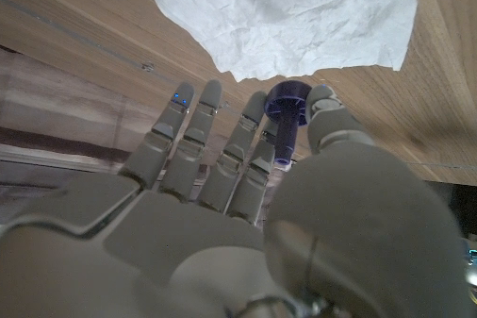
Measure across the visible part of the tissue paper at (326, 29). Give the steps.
Real size ~ 20.6 cm
Endpoints: (186, 29), (411, 29)
Size in pixels = 411 - 186 = 225 px
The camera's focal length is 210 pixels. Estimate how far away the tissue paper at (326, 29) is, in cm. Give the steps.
Distance = focal length * real size / size in pixels = 210 * 20.6 / 225 = 19.2 cm
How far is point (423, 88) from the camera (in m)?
0.239
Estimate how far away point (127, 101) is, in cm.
61.7
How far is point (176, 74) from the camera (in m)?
0.376
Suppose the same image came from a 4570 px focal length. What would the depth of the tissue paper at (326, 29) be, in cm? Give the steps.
Distance = focal length * real size / size in pixels = 4570 * 20.6 / 225 = 418.4 cm
